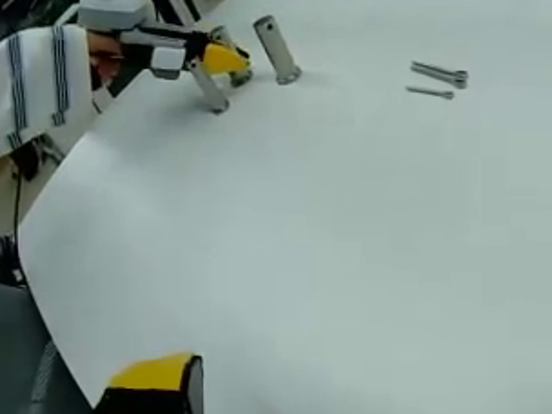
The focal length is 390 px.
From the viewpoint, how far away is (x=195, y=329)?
22.9cm

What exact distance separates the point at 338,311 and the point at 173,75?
0.28 meters

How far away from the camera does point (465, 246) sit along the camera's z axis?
0.581 feet

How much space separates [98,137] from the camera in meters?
0.52

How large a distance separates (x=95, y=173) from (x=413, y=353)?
1.373ft

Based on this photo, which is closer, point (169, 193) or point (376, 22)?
point (169, 193)

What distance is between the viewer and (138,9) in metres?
0.32

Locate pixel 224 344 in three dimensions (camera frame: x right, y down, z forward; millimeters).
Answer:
(-33, 78, 213)

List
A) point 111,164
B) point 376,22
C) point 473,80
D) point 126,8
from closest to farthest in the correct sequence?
point 473,80 → point 126,8 → point 376,22 → point 111,164

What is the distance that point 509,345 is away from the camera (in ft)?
0.45

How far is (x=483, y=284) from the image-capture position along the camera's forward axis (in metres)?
0.16

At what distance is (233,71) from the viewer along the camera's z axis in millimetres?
377

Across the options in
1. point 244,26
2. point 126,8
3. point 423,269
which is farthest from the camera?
point 244,26

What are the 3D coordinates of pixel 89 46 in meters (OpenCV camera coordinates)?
(-0.189, -0.144, 0.315)

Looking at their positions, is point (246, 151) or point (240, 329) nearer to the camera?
point (240, 329)

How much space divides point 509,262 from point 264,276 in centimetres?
13.7

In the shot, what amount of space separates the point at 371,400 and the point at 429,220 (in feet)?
0.33

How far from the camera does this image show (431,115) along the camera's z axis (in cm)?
24.3

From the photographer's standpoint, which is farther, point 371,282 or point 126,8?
point 126,8

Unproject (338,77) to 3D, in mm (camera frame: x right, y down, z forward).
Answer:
(51, -114, 322)

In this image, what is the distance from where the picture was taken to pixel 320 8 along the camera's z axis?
448 millimetres

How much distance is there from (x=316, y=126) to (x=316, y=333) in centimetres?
16.3

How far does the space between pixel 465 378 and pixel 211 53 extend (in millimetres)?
336
